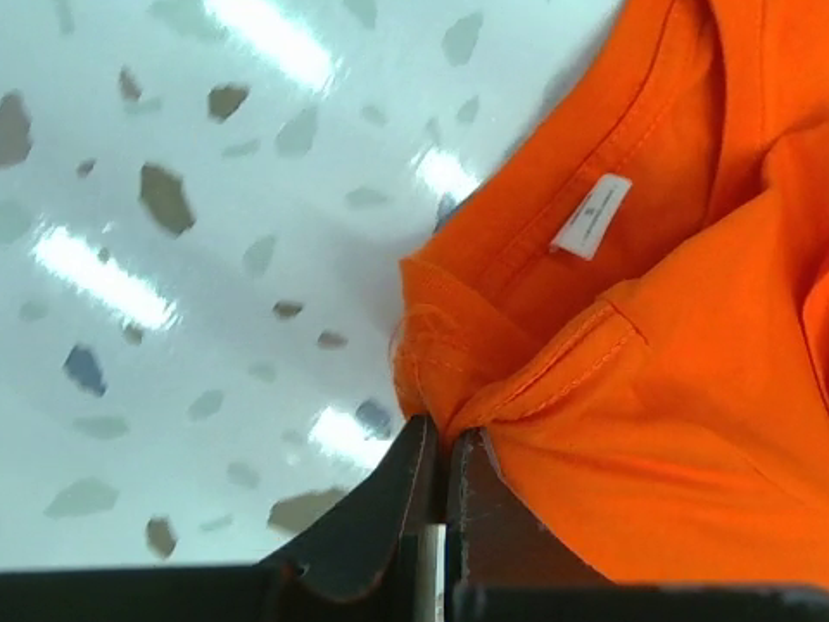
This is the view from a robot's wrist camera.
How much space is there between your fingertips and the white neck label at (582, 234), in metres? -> 0.089 m
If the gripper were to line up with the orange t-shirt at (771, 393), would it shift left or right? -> Right
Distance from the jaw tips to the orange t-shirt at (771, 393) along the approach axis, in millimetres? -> 51 mm
